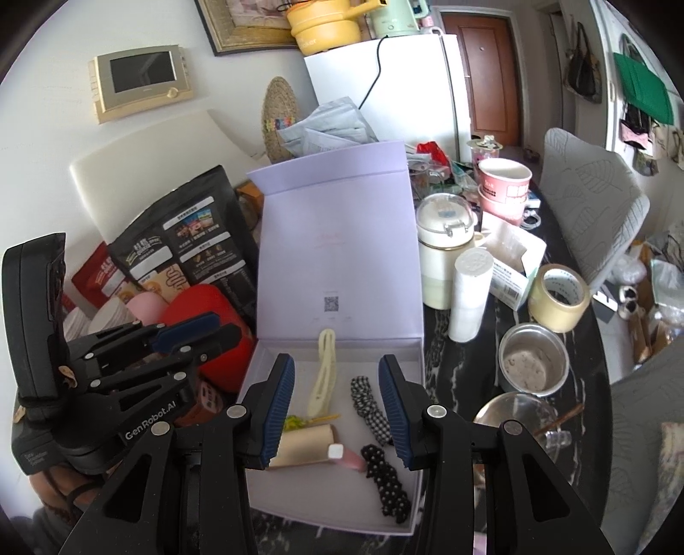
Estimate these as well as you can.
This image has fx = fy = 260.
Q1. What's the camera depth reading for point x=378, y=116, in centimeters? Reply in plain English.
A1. Roughly 72.1 cm from the viewpoint.

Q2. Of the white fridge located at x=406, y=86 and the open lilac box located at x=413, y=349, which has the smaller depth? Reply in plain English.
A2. That would be the open lilac box.

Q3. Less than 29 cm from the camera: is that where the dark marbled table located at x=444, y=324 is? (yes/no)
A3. no

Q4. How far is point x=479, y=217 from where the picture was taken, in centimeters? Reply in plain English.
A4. Its depth is about 35.8 cm.

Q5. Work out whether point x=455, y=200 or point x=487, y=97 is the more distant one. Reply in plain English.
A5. I think point x=487, y=97.

